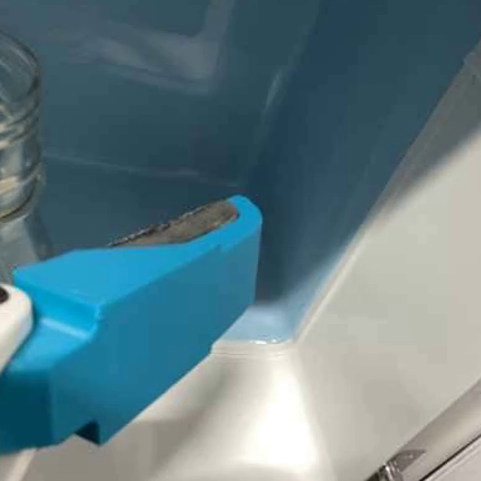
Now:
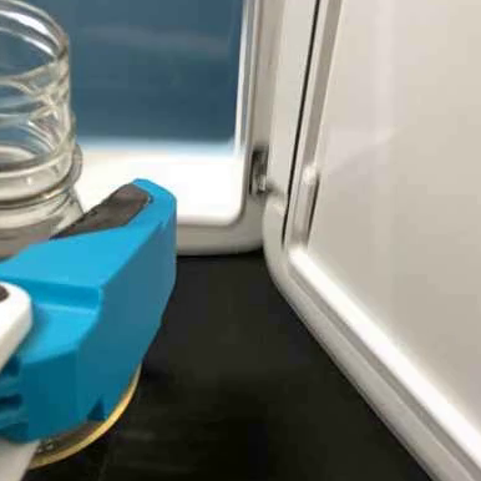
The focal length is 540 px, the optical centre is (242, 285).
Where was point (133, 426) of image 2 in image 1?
out of view
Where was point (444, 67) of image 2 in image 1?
out of view
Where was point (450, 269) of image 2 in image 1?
out of view
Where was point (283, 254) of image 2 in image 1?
out of view
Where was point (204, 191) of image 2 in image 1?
[269, 434]
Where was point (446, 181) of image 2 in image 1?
out of view
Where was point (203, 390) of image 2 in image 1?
out of view
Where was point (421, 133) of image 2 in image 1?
out of view
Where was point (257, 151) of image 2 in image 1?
[403, 452]
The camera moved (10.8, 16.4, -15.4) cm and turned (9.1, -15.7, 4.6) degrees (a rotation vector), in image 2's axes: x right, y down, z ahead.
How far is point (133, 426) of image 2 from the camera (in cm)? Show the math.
In image 1: out of view, so can't triangulate
Depth by eye ≈ 25.6 cm
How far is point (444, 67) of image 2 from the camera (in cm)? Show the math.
In image 1: out of view, so can't triangulate
Depth by eye ≈ 19.1 cm
